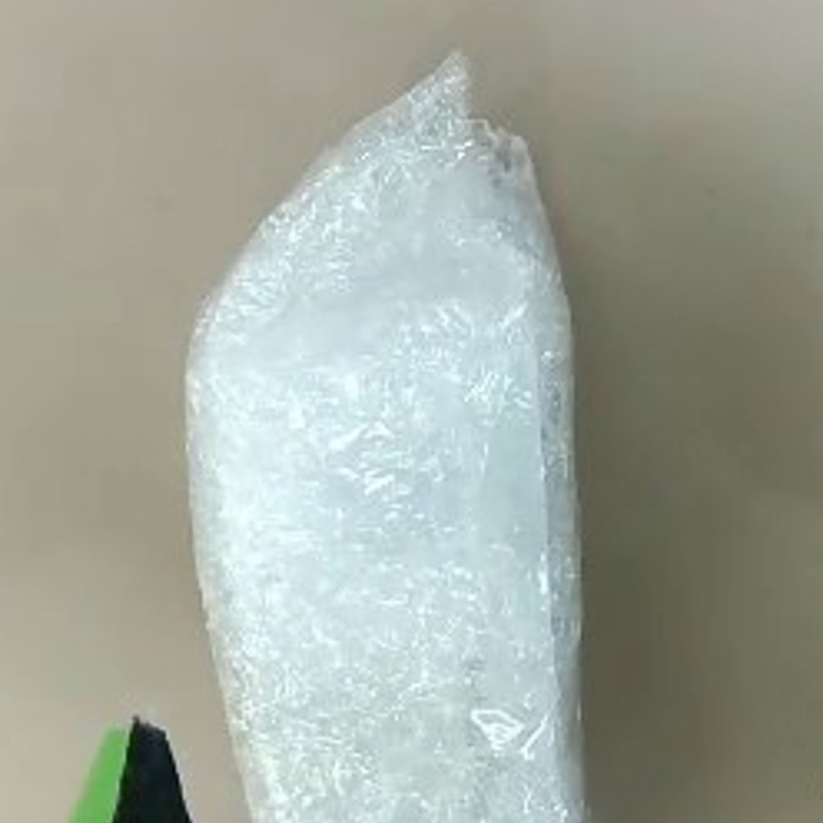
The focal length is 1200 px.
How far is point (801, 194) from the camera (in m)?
0.227
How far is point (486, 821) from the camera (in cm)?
18.4
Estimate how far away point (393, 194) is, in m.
0.164
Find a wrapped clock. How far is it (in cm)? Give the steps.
Pixel: (386, 575)
Endpoints: (202, 594), (580, 571)
Span in pixels = sqrt((580 - 202)^2 + (594 - 571)^2) = 379 px
Actual span: about 5.8 cm
Distance from the camera = focal length * actual span / span in pixels = 1200 * 5.8 / 379 = 18.4 cm
